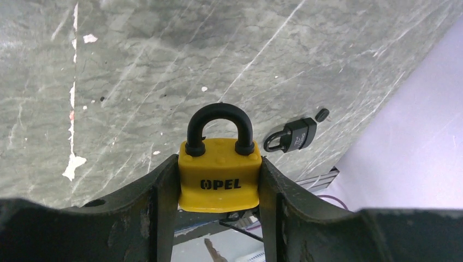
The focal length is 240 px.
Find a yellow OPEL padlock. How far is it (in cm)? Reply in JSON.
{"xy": [219, 161], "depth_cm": 12.1}
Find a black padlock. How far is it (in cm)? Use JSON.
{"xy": [296, 136], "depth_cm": 36.9}
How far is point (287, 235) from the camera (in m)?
0.067
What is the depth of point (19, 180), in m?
0.215
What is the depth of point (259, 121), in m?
0.338
